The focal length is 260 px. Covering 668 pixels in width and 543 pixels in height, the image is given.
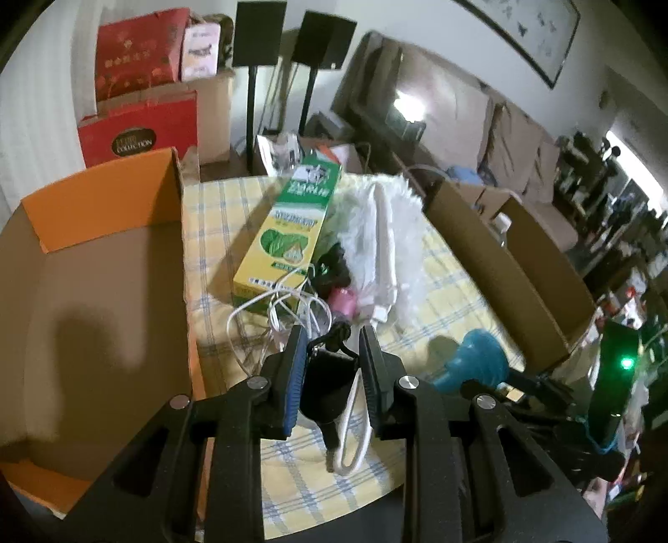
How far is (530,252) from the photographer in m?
0.451

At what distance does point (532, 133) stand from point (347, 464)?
6.112 feet

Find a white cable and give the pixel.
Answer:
(272, 309)

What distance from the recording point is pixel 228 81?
490mm

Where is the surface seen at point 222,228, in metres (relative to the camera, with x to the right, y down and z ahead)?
(-0.130, -0.048, 0.284)

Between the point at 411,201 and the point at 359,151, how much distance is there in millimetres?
637

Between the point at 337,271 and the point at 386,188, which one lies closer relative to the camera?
the point at 337,271

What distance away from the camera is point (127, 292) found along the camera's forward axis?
19.8 cm

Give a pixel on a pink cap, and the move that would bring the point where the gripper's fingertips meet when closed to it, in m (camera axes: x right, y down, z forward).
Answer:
(342,301), offset (0.010, -0.006, 0.092)

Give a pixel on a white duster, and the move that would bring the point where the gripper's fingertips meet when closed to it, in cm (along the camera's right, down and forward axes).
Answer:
(388,233), offset (5.8, -7.0, 12.8)

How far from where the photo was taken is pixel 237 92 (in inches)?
30.83

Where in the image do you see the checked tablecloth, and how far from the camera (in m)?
(442, 292), 0.301 m

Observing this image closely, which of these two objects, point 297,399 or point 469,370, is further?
point 469,370

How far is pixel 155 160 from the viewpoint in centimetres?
20.2

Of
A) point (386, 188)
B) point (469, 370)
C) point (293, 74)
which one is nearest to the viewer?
point (469, 370)

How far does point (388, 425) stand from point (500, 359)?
185 mm

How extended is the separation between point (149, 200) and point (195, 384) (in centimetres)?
23.3

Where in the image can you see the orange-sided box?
(104, 196)

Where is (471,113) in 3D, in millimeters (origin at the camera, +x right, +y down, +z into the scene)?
(650, -719, 904)

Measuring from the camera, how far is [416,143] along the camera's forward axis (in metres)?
0.666

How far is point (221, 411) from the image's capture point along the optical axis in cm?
6.6

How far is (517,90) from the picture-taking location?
1091mm
